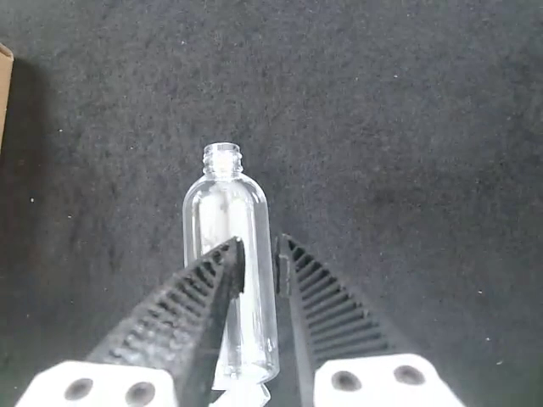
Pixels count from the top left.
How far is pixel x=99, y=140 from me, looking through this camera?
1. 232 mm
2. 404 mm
1
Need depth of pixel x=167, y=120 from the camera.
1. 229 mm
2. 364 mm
1
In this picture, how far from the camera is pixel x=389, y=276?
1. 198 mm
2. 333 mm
1
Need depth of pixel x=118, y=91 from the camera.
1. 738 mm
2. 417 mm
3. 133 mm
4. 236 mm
4
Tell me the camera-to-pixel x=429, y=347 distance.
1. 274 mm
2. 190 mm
2
